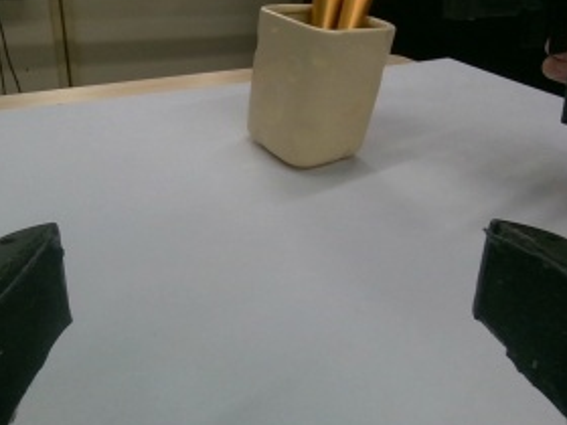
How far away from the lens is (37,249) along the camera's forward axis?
0.242 feet

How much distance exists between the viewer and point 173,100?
439mm

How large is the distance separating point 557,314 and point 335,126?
272 mm

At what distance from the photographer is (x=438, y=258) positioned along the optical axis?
0.292 m

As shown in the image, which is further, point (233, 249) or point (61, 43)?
point (61, 43)

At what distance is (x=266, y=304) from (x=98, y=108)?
0.901 feet

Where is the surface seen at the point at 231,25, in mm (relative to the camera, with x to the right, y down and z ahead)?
(-200, -718, 1665)

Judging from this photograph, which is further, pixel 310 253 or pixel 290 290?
pixel 310 253

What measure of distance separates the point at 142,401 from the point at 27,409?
0.149ft

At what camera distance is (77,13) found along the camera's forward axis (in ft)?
4.247

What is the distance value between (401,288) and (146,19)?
1473 millimetres

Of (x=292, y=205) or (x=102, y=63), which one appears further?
(x=102, y=63)

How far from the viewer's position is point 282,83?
12.81 inches

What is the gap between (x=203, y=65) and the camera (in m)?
1.680

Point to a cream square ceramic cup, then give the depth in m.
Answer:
(318, 83), 0.310 m

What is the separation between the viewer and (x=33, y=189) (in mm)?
281

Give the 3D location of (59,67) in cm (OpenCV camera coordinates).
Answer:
(-71.8, -46.7, 133.0)

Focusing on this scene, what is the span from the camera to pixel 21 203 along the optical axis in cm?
26.7
